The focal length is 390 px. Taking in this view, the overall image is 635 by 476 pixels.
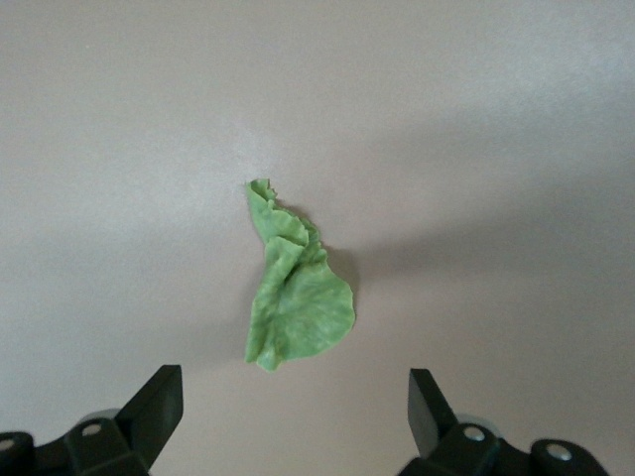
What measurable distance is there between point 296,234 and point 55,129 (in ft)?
0.657

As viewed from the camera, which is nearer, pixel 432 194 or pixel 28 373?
pixel 432 194

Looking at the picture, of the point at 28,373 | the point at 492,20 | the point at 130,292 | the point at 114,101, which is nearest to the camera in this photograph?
the point at 492,20

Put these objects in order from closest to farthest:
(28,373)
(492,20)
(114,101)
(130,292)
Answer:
(492,20) → (114,101) → (130,292) → (28,373)

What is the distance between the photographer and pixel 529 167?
0.271 m

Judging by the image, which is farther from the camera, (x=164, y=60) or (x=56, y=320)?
(x=56, y=320)

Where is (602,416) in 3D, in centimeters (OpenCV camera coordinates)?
(22.7, 14.1, 30.7)

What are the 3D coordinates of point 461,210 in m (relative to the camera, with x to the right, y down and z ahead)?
(0.103, -0.023, 0.281)

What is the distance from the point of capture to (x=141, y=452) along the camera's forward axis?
0.117m

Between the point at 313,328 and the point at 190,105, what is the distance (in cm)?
19.1

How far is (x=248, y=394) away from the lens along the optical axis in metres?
0.324

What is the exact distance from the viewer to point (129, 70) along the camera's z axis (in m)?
0.276

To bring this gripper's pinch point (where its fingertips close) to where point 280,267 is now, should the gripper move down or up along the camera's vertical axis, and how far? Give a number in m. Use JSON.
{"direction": "up", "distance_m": 0.045}

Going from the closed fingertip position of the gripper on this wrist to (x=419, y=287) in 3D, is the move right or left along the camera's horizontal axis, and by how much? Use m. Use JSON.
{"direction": "right", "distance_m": 0.086}

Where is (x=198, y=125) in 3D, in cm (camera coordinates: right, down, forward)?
(-8.9, -8.6, 28.1)

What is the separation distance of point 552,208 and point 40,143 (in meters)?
0.386

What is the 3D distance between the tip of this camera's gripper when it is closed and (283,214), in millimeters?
138

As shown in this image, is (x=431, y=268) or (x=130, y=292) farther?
(x=130, y=292)

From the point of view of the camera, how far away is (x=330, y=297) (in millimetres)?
289

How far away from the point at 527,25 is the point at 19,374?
0.486m

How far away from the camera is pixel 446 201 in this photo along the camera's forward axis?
0.919ft

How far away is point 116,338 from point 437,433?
29.4 cm

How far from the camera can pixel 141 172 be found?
291 mm

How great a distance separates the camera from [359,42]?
0.860 ft

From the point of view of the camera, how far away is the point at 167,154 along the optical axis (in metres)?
0.287

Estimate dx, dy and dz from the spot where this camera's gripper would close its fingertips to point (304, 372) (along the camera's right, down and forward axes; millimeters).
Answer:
(-3, 45, 152)

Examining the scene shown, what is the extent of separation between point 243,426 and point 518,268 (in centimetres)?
26.1
